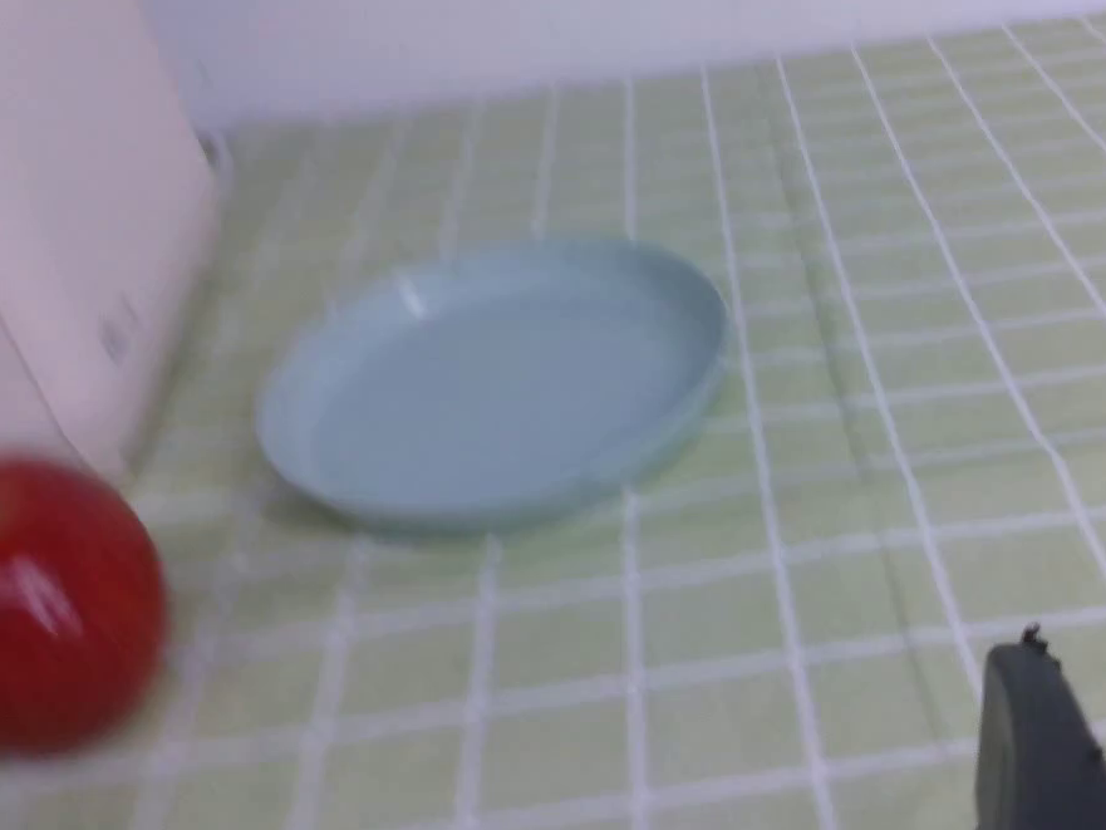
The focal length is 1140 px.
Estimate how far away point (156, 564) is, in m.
0.354
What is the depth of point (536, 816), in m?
0.300
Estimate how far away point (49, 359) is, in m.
0.406
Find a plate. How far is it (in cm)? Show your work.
Pixel: (492, 382)
Edges: (263, 449), (727, 330)
Apparent span = √((727 − 263)² + (449 − 330)²) = 479 px
Actual span ≈ 18.4 cm
Depth = focal length × actual span / apparent span = 1140 × 18.4 / 479 = 43.8 cm
